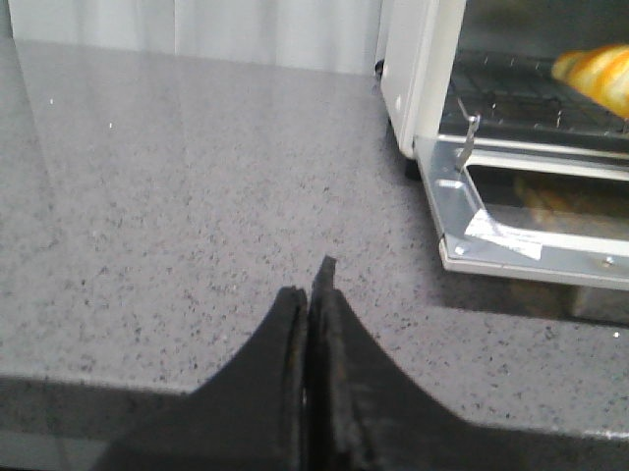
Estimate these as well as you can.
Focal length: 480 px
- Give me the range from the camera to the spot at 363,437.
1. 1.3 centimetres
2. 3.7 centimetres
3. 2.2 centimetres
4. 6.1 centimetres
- 4
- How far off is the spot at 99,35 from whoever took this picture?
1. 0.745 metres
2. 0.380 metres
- 1
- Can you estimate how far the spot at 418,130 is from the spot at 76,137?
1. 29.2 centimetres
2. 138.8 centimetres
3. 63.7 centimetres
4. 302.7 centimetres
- 1
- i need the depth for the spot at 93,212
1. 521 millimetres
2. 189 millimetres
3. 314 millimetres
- 3
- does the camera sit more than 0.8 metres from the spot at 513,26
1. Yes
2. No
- 2
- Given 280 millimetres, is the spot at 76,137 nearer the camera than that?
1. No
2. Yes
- 1
